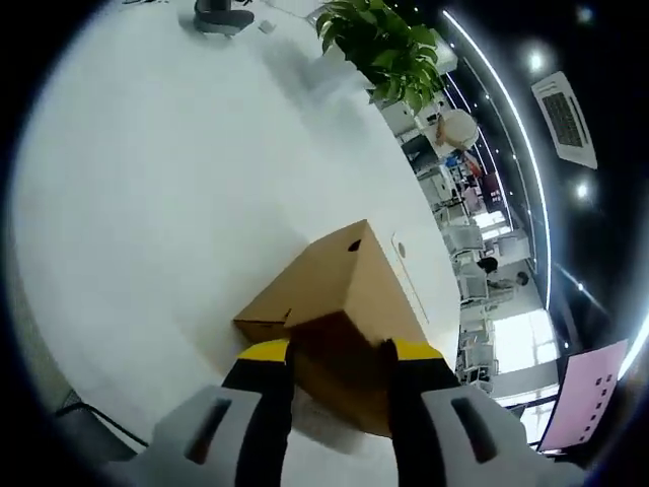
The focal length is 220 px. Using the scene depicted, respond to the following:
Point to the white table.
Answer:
(152, 203)

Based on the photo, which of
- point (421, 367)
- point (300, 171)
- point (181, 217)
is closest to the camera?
point (421, 367)

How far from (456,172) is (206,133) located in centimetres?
622.4

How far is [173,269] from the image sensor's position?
147mm

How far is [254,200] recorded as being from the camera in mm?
235

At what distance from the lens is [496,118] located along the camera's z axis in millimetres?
3411

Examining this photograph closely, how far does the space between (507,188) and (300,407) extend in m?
7.413

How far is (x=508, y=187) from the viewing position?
4.834 metres

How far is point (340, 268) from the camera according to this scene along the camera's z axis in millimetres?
155

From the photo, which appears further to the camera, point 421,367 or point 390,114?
point 390,114

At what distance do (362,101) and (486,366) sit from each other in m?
4.158

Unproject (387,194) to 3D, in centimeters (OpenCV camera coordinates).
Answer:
(14.1, -14.6, 56.8)

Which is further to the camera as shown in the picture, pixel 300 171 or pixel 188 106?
pixel 300 171

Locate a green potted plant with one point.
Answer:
(385,46)

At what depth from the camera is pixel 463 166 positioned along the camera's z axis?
16.602ft

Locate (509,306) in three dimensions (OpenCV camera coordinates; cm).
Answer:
(449.6, 155.7, 406.1)

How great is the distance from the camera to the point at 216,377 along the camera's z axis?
0.145 m

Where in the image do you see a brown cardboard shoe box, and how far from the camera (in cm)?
(345, 284), 12.7 cm

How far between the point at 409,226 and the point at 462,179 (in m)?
5.758

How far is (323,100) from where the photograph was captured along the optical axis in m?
0.451
